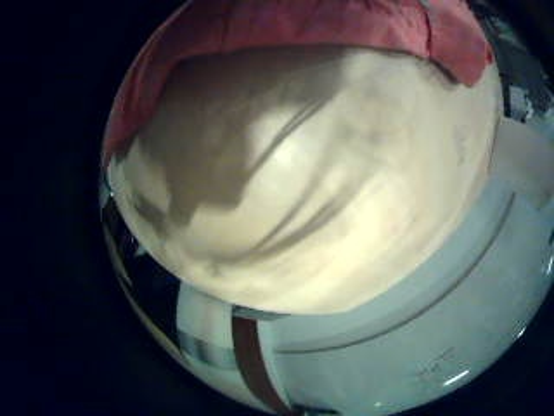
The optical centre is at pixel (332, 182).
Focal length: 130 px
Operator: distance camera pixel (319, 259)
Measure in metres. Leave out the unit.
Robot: 0.104
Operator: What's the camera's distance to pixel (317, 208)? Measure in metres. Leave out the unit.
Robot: 0.079
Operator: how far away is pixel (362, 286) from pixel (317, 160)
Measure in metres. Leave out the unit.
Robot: 0.230
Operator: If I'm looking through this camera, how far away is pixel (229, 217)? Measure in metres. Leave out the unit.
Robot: 0.063
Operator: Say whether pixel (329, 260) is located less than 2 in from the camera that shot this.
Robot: No
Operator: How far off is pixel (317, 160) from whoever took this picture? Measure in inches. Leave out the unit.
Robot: 2.6
